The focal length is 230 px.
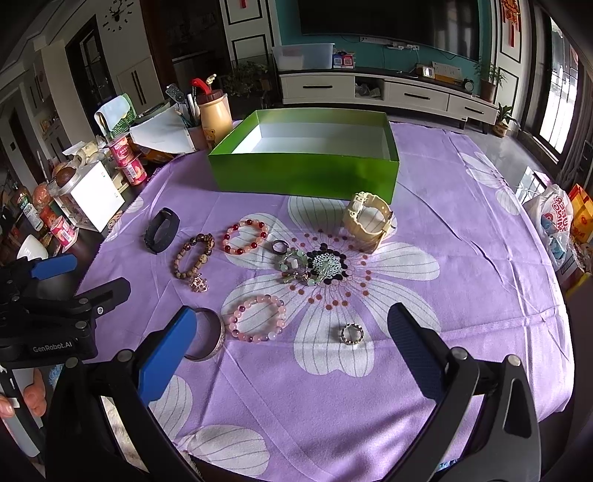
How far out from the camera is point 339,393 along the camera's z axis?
0.165 meters

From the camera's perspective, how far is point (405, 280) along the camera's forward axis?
0.750ft

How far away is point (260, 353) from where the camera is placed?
0.197 metres

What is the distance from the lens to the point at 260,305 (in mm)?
232

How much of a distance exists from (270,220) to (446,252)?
24.0 cm

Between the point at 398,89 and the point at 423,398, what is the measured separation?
1988 mm

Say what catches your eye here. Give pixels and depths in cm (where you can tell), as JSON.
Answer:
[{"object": "small studded ring", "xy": [351, 333]}, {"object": "green box", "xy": [303, 177], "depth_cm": 30.8}]

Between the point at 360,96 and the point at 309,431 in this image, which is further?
the point at 360,96

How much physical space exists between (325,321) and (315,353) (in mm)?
35

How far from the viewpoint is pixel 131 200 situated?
41.4 centimetres

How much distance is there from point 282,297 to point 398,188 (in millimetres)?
248

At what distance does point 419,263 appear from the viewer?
0.789 feet

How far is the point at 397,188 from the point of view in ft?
1.077

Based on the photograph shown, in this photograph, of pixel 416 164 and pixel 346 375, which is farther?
pixel 416 164

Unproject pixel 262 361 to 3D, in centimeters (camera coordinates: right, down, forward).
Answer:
(-2.9, 11.3, 19.2)

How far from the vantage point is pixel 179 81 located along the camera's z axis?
2.195m

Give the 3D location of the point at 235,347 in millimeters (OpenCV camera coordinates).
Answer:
(-57, 105, 202)

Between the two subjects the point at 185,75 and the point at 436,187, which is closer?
the point at 436,187
